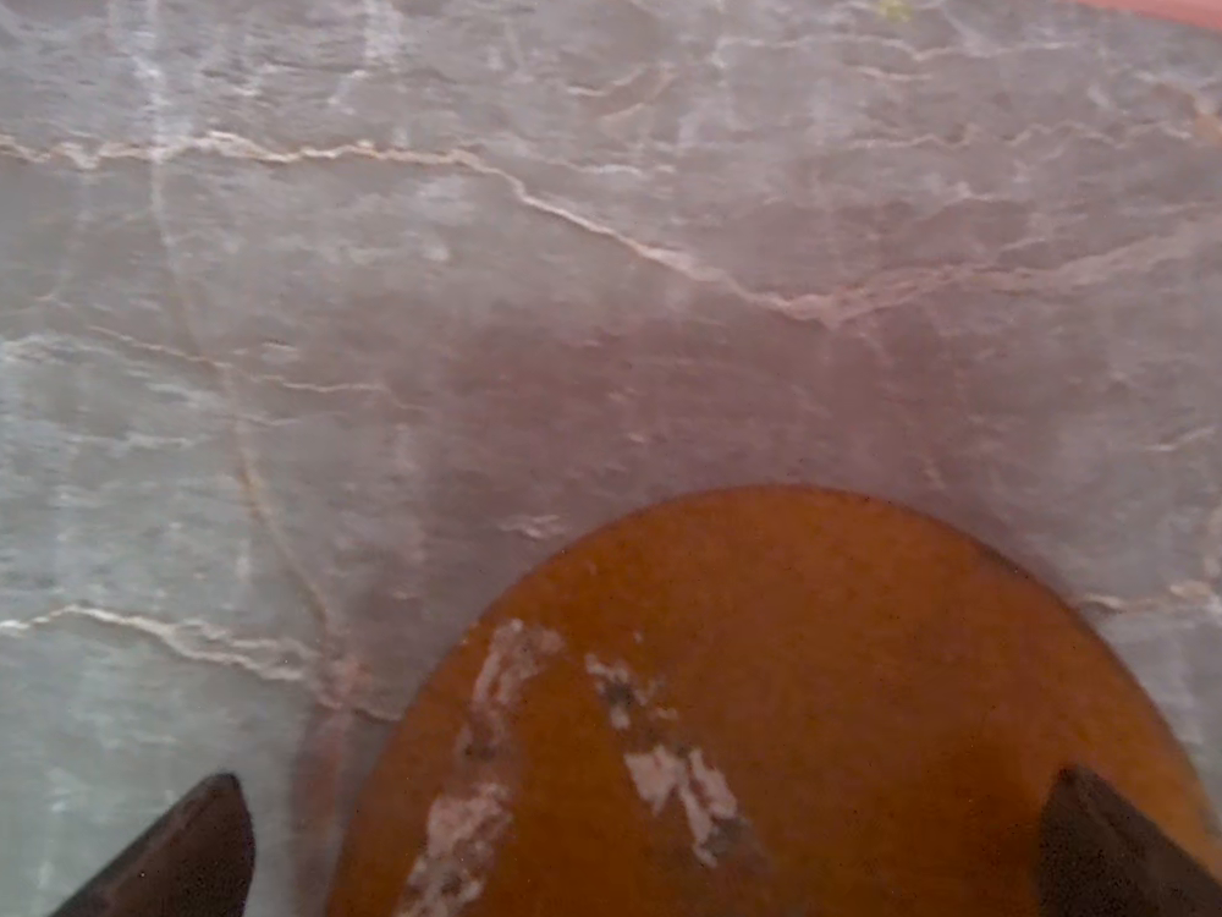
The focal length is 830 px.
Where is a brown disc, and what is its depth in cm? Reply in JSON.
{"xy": [684, 885], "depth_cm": 9.8}
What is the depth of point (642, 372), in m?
0.123
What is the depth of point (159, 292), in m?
0.122
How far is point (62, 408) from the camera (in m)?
0.117
